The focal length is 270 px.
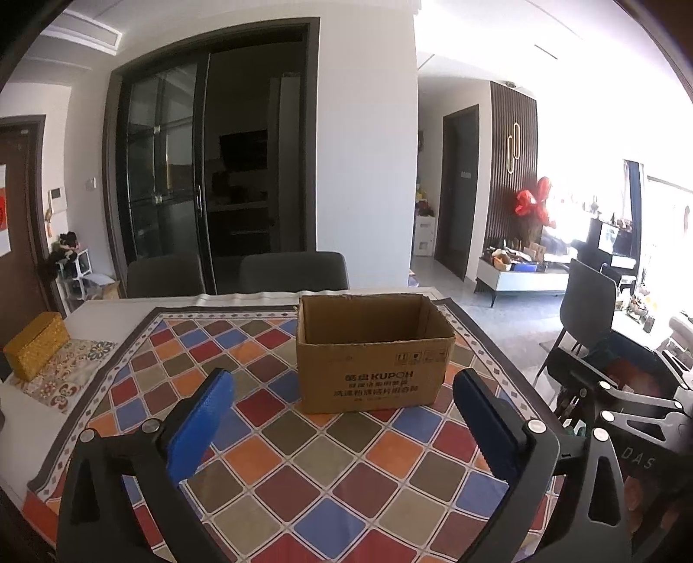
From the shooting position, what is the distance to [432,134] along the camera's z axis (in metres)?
3.245

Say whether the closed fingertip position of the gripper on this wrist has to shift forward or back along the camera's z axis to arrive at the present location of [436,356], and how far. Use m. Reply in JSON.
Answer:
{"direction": "forward", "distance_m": 0.237}

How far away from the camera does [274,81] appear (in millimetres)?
1301

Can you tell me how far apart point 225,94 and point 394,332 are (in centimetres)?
191.9

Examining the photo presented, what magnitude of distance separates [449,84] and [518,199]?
1.589 metres

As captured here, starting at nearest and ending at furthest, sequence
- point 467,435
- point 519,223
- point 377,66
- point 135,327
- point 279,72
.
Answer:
point 467,435 → point 135,327 → point 377,66 → point 279,72 → point 519,223

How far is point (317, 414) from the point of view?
0.412m

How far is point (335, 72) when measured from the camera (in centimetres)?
112.2

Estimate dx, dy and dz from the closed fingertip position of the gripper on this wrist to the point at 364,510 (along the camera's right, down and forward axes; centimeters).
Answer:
(2.7, 23.9, 12.5)

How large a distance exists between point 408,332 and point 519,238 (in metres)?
2.672

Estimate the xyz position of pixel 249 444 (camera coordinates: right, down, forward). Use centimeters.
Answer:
(-14.3, 22.9, 34.3)

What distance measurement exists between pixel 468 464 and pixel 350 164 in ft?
4.811

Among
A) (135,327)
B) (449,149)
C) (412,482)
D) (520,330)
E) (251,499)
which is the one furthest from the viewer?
(449,149)

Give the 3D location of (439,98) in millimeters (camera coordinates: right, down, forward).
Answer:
(1311, -2655, 2707)

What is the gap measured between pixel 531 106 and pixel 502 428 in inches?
130.89

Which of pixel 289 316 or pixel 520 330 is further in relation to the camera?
pixel 520 330

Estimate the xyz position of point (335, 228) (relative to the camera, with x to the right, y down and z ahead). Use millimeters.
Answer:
(-41, -389, 1528)

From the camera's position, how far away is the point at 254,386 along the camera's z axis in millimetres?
464

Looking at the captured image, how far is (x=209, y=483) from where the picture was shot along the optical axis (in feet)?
0.886

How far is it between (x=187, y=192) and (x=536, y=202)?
3106 mm

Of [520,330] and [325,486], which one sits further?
[520,330]

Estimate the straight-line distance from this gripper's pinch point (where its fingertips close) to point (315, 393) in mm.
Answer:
282

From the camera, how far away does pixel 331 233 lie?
5.048 feet

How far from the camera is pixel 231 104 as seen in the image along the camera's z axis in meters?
1.394

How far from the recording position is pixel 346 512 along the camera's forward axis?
25.3 centimetres

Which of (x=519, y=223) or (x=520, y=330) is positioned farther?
(x=519, y=223)

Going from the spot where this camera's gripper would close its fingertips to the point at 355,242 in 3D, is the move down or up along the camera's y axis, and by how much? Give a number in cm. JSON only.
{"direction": "up", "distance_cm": 35.0}
